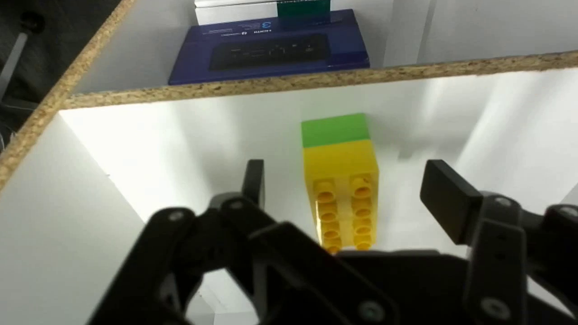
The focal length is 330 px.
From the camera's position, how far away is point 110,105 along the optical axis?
0.495 feet

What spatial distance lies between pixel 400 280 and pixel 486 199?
6.0 centimetres

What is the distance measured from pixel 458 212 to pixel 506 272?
0.057m

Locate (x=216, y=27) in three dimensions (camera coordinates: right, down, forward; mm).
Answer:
(-75, -140, 340)

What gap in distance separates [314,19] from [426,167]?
0.767 feet

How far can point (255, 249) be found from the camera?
3.73 inches

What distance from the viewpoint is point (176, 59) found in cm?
30.9

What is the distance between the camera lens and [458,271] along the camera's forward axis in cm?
8.6

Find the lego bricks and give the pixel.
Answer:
(341, 166)

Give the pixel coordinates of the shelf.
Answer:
(280, 84)

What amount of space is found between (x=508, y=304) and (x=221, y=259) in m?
0.084

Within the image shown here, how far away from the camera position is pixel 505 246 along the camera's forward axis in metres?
0.089

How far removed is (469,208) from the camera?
0.415 feet

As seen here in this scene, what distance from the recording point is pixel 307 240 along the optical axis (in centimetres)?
9.2

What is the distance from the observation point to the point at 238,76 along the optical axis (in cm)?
28.4

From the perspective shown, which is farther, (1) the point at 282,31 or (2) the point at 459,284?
(1) the point at 282,31

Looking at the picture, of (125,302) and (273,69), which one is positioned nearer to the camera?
(125,302)

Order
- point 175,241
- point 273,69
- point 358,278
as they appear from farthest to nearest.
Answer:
1. point 273,69
2. point 175,241
3. point 358,278

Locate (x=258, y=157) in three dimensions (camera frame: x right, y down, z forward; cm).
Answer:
(-1.7, -0.3, 17.4)
